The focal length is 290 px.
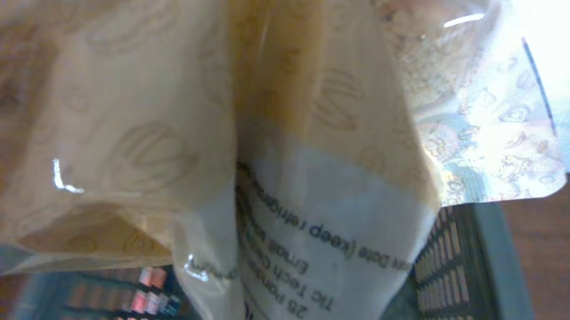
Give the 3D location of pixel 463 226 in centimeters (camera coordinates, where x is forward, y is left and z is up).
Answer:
(24.3, -15.4, -5.7)

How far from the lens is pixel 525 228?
1.388 ft

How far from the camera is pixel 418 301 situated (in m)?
0.39

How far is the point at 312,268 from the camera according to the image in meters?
0.06

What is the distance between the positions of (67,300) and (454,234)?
1.335 feet

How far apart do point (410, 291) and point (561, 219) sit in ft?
0.81

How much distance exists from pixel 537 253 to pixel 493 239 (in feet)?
0.94

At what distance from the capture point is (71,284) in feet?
1.05

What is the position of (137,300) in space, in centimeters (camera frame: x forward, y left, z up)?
(38.7, 19.6, -19.1)

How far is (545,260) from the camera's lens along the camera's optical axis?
1.304 feet

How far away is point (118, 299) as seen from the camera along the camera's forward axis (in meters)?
0.36

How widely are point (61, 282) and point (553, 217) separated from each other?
650 millimetres

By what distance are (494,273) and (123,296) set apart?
40.5 centimetres

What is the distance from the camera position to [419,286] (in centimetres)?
38.5

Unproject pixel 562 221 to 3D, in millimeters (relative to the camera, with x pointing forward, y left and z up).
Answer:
(413, -403, -91)

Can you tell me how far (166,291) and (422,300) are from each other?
0.36 meters

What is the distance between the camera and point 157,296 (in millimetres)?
411

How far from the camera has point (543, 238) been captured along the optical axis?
410mm
